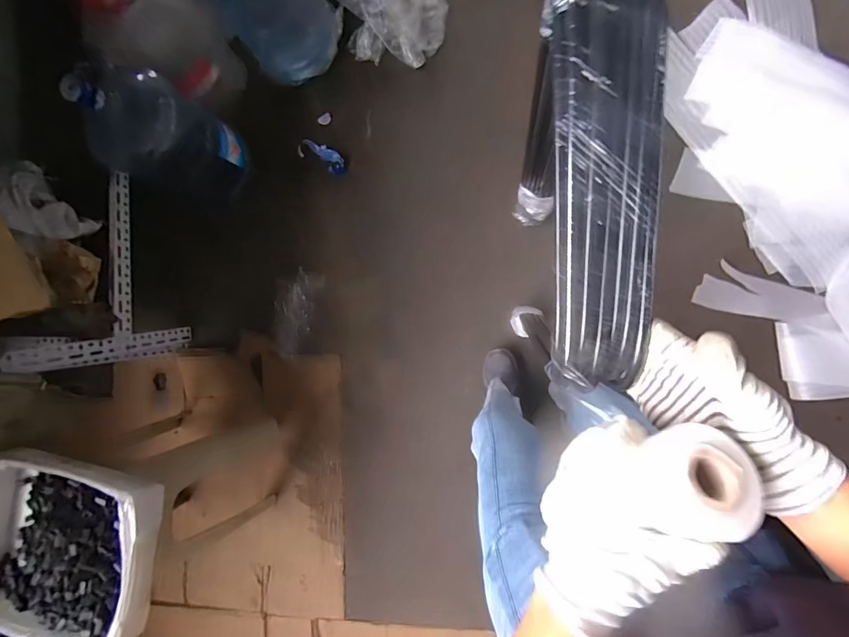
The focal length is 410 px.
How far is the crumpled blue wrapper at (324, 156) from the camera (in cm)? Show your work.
Endpoints: (306, 139), (341, 174)
Actual span ≈ 14.9 cm
Span in pixels = √((341 - 306)² + (174 - 139)²) = 49 px
Distance = focal length × actual span / span in pixels = 410 × 14.9 / 49 = 124.7 cm
